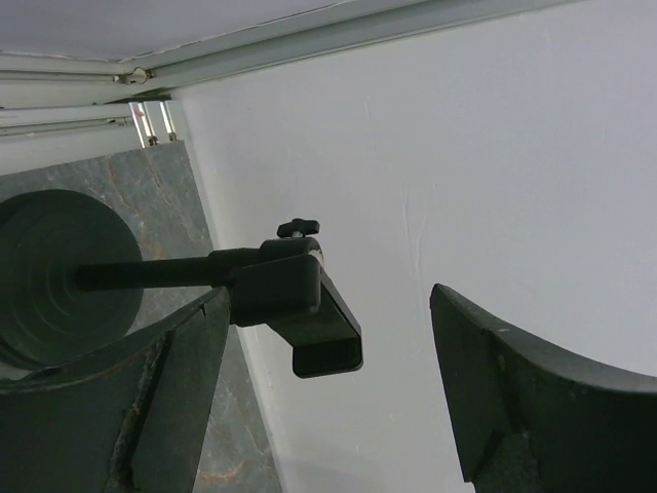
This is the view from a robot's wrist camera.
<question>Let me check the distance from the spot at (330,234) to the spot at (343,160). I need it in mm.</question>
<answer>78</answer>
<question>Which one is more in the foreground, the spot at (222,375) or the spot at (570,130)?</question>
<answer>spot at (570,130)</answer>
<question>Need the closer of the spot at (56,330) and the spot at (581,71) to the camera.</question>
<answer>spot at (56,330)</answer>
<question>Is the camera closer to the spot at (504,442) than to the spot at (330,234)? (Y/N)</question>
<answer>Y</answer>
<question>What's the depth of the spot at (343,160) in this frame? I need it in mm.</question>
<answer>388</answer>
<question>Judging from the image, how far is the spot at (222,375) from the spot at (570,130)? I need it in mm.</question>
<answer>397</answer>
